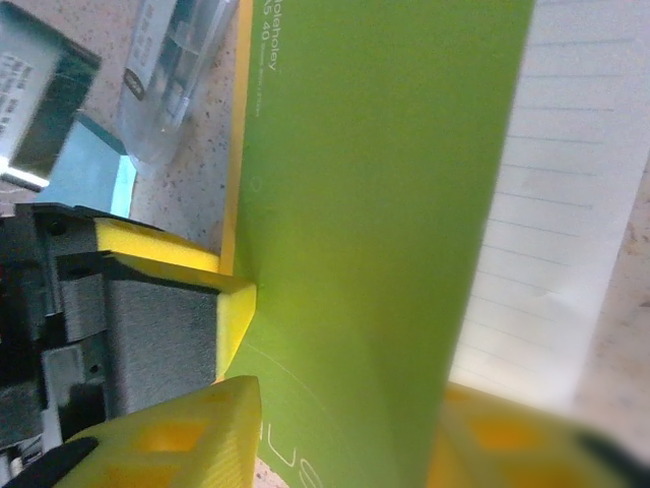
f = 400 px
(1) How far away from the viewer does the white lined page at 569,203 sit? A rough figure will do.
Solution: 11 cm
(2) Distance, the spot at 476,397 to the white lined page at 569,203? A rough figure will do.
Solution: 6 cm
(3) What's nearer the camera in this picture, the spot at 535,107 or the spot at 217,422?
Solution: The spot at 217,422
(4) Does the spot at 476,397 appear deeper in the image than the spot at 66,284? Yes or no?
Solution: No
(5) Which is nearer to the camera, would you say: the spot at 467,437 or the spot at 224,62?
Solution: The spot at 467,437
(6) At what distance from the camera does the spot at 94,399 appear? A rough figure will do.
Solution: 12 cm
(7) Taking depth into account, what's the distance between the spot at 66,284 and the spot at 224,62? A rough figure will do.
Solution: 12 cm
